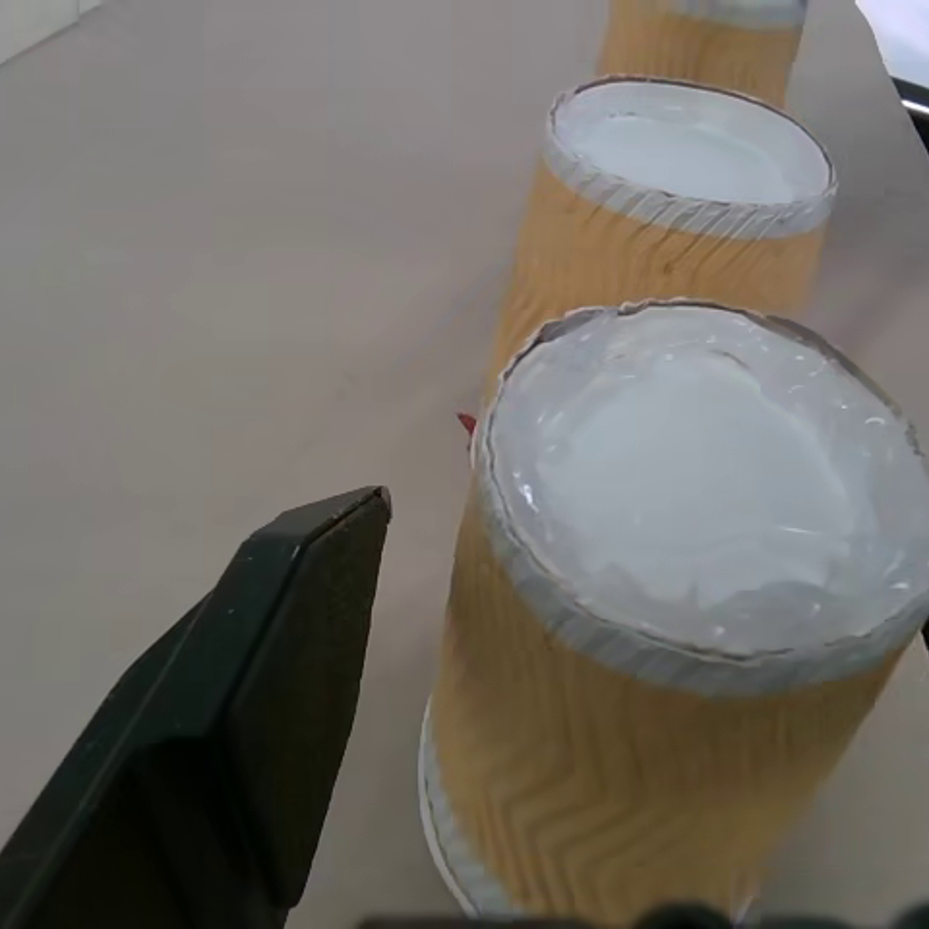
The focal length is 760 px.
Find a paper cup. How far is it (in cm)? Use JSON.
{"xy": [705, 550], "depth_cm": 7.2}
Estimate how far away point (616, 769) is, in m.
0.077
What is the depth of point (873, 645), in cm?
6.9
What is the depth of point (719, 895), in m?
0.095
